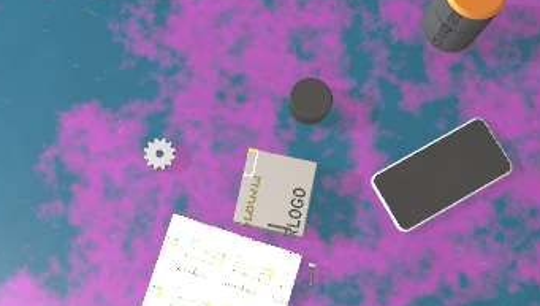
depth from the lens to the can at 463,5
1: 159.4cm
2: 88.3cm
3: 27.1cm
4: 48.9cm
2

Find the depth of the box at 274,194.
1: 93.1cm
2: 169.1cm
1

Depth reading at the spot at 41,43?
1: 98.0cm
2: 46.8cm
1

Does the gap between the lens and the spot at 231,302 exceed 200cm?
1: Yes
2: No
2

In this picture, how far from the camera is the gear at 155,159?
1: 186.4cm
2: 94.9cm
2

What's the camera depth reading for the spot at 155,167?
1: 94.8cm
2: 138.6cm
1

